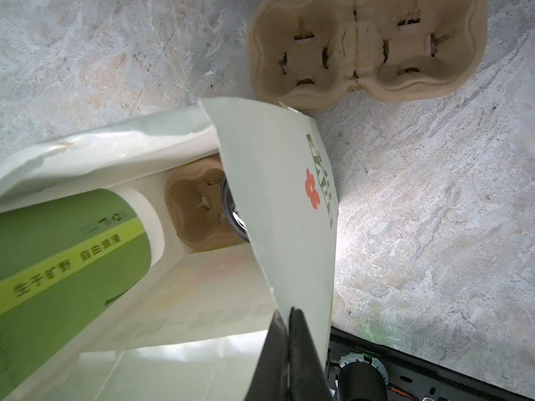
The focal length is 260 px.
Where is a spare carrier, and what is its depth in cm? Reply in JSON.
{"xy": [365, 40], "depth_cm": 25.2}
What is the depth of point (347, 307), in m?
0.359
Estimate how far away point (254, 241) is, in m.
0.089
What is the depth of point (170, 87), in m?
0.360
